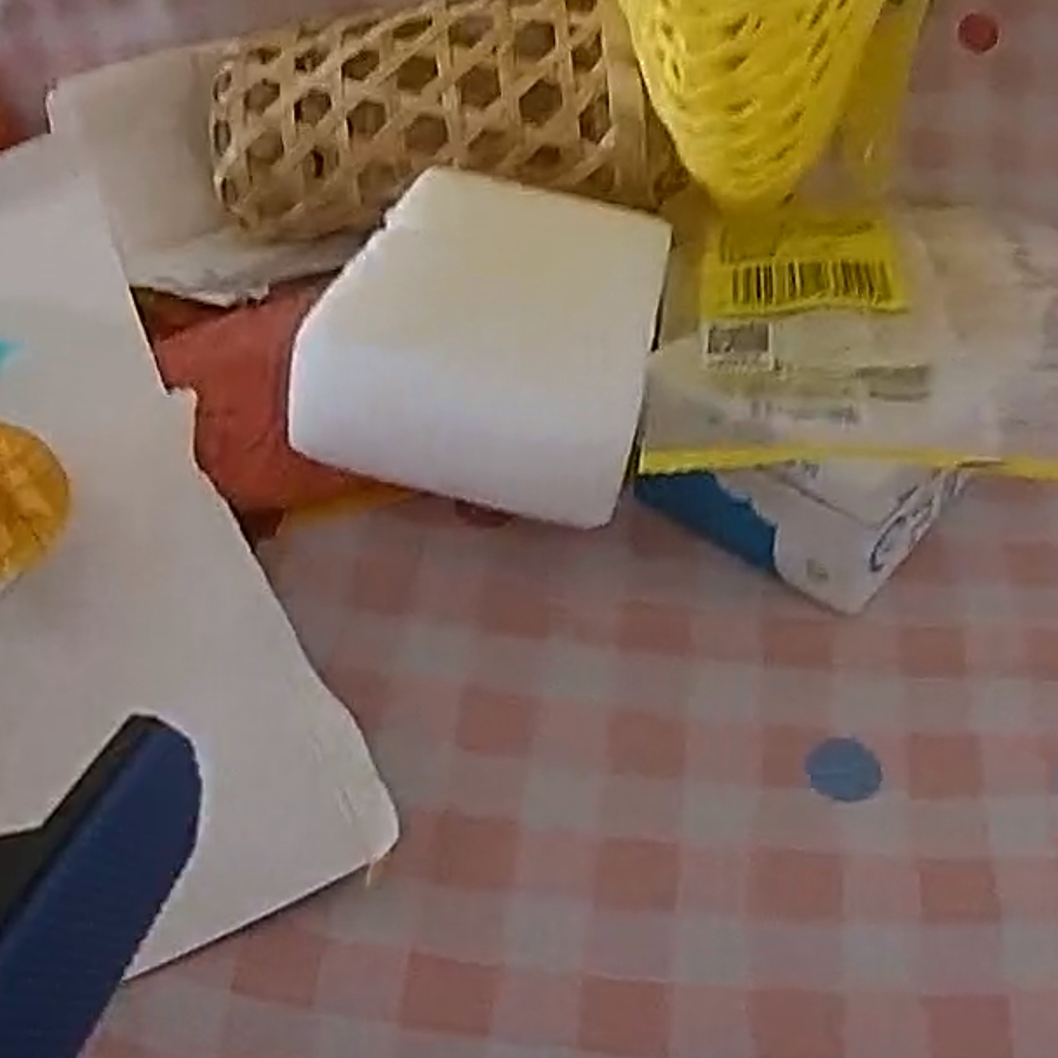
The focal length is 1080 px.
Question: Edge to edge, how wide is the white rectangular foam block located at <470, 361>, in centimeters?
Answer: Best guess: 6.8 centimetres.

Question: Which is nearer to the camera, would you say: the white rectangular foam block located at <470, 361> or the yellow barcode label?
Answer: The white rectangular foam block, it seems.

